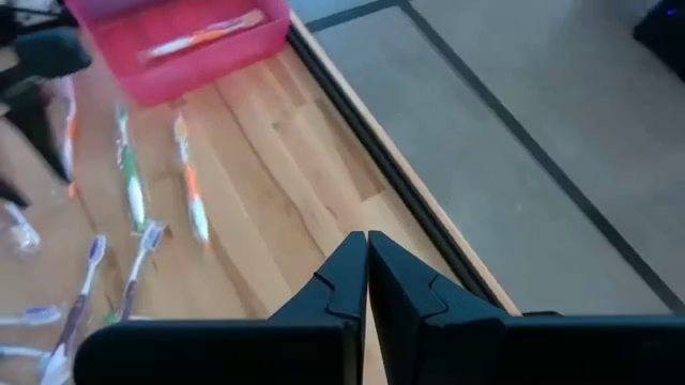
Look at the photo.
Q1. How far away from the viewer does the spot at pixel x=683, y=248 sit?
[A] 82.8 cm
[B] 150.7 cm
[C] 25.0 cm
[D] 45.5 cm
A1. B

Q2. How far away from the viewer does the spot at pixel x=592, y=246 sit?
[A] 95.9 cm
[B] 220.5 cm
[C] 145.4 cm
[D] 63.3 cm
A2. C

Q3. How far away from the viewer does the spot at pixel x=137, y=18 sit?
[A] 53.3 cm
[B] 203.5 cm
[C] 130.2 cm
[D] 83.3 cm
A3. A

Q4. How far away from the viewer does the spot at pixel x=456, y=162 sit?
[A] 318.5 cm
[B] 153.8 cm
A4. B

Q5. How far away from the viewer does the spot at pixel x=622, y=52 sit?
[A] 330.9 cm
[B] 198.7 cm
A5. B

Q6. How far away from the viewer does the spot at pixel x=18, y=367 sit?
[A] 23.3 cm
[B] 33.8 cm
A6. B

